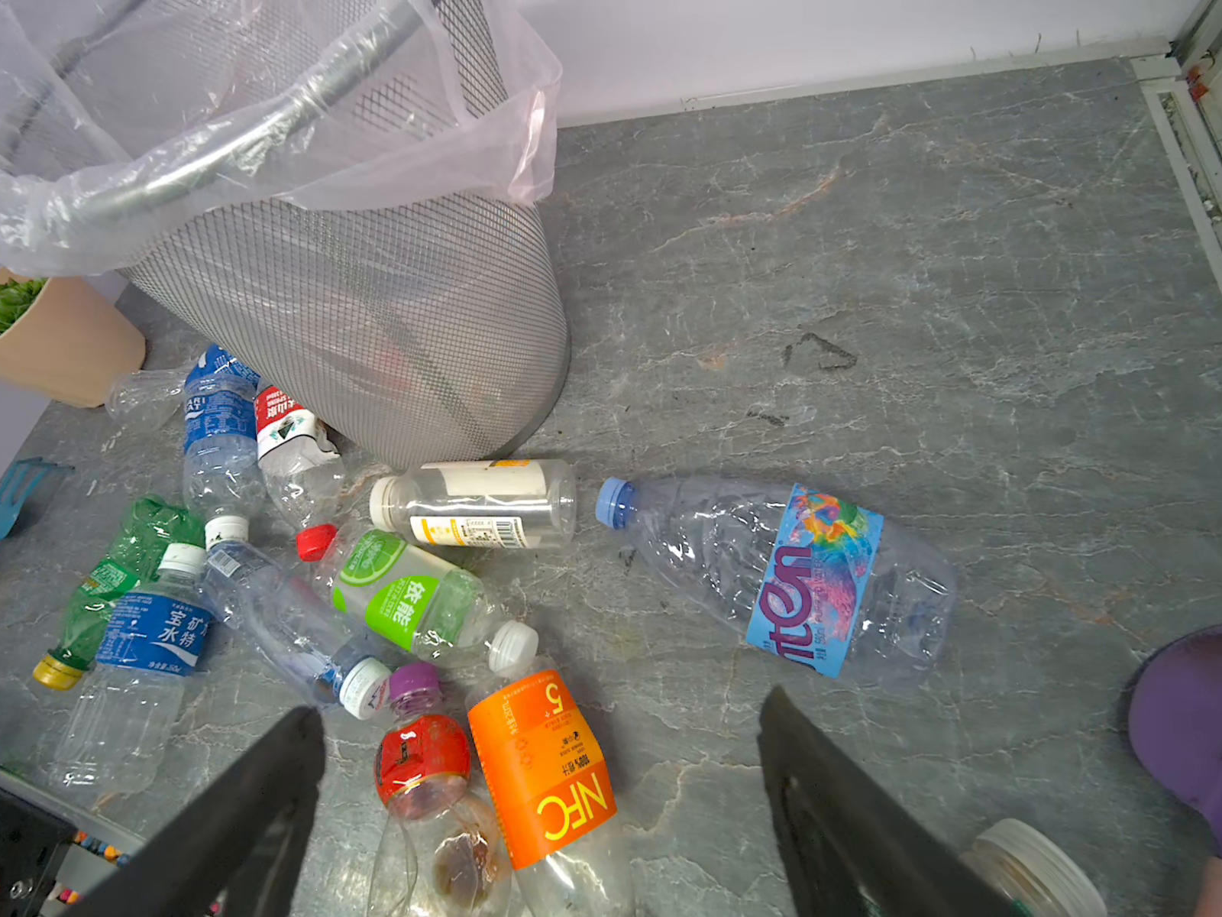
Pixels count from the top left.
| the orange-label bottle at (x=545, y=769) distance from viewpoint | 272 mm. |
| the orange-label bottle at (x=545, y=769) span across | 63 mm. |
